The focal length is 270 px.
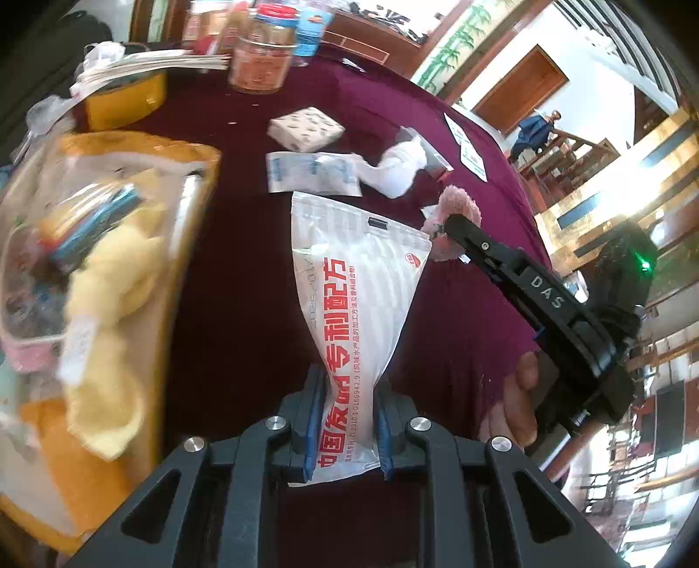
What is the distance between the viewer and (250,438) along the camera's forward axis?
0.071 meters

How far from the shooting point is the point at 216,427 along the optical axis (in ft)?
0.449

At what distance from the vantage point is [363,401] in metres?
0.101

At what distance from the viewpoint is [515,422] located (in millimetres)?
135

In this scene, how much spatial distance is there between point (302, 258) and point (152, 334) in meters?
0.113

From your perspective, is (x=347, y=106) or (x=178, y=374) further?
(x=347, y=106)

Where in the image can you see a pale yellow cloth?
(109, 315)

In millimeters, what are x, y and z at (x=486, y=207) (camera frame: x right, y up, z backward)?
(240, 160, -392)

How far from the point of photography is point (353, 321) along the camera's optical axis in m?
0.105

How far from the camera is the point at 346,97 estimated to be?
0.351m

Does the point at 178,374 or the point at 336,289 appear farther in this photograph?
the point at 178,374

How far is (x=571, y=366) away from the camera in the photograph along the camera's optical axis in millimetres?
106

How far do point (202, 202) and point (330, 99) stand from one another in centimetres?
31.0

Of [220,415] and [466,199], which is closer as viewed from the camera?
[220,415]

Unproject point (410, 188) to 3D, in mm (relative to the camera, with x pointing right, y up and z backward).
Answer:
(83, 143, -310)

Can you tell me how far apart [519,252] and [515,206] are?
0.471m

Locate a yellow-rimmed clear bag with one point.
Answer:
[192, 184]

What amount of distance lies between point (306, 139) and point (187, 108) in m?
0.165

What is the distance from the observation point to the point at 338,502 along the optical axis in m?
0.147
